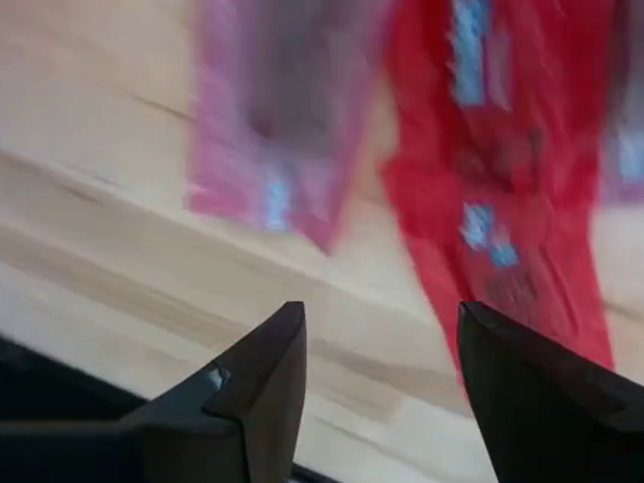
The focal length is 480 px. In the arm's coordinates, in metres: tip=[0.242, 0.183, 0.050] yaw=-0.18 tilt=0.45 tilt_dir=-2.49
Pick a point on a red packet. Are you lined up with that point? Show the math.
Red packet: at (497, 191)
Going straight down, the gripper lands at: (433, 209)
Error right in the image ≈ 0.017 m
Error up in the image ≈ 0.010 m
Image right, in the arm's axes = (cos(yaw), sin(yaw)) = (cos(-0.18), sin(-0.18)) = (0.984, -0.179)
Image up, in the arm's axes = (-sin(yaw), cos(yaw)) = (0.179, 0.984)
Move = error right × image right + error up × image up = 0.017 × (0.984, -0.179) + 0.010 × (0.179, 0.984) = (0.019, 0.007) m
Goal = tip + move = (0.242, 0.183) + (0.019, 0.007) = (0.261, 0.190) m
Distance to move = √(0.019² + 0.007²) = 0.02025 m
Lined up (within 0.02 m)? 0.02025 ≥ 0.02, so no
